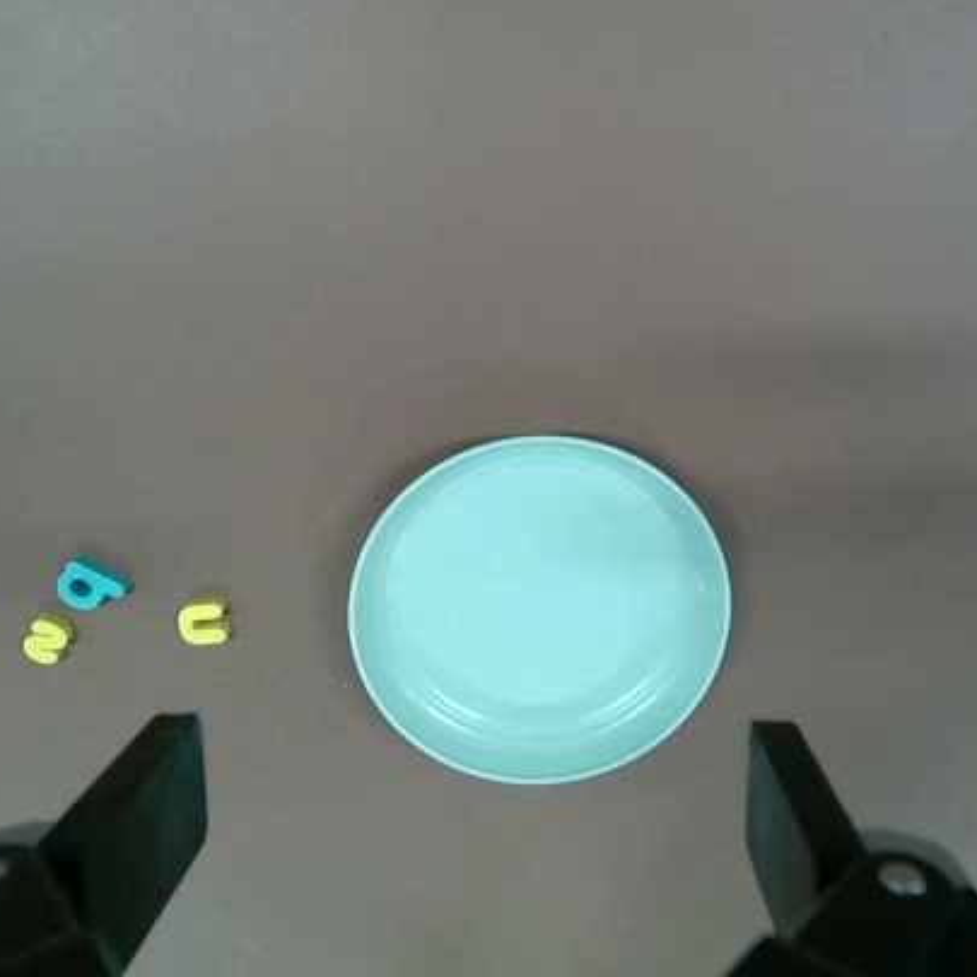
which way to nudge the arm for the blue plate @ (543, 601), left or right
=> Right.
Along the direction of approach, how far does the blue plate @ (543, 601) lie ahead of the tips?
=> About 33.3 centimetres, forward only.
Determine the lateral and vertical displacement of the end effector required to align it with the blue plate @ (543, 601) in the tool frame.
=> It's 1.3 centimetres right and 8.7 centimetres down.
